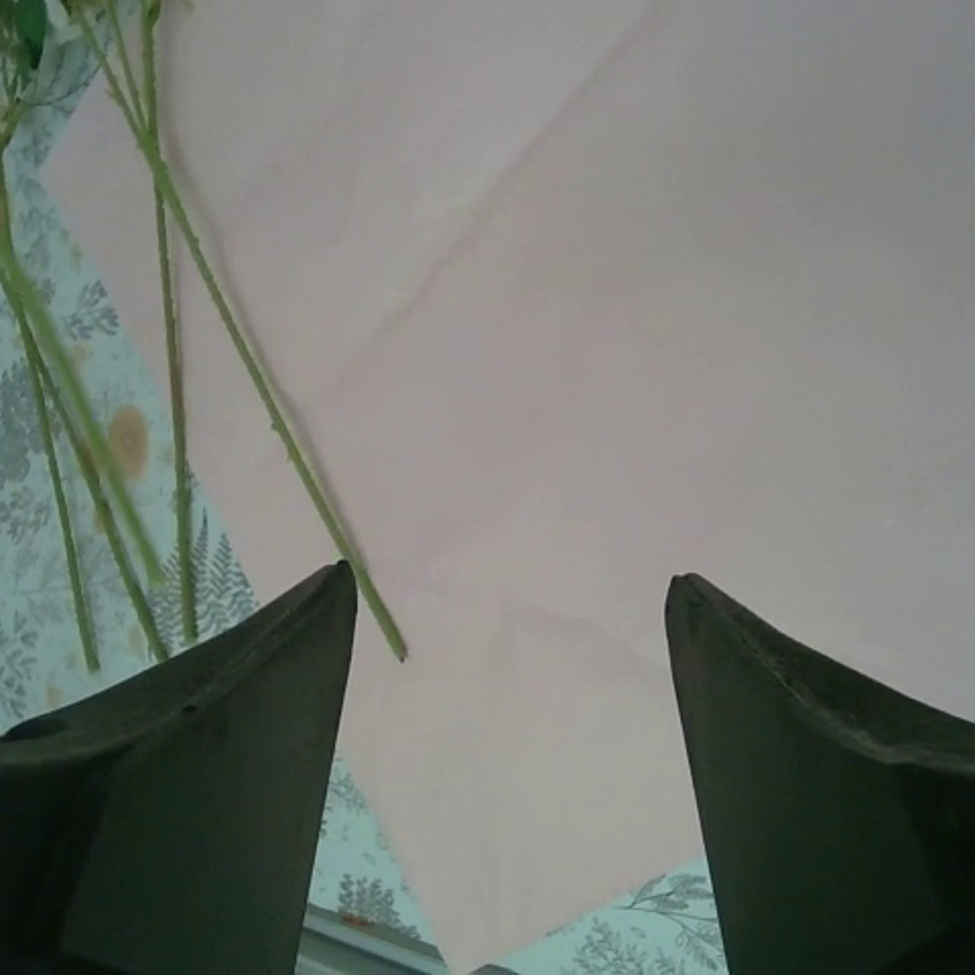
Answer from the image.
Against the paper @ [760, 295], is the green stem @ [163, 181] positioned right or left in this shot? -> left
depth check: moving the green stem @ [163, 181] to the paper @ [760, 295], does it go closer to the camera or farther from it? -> closer
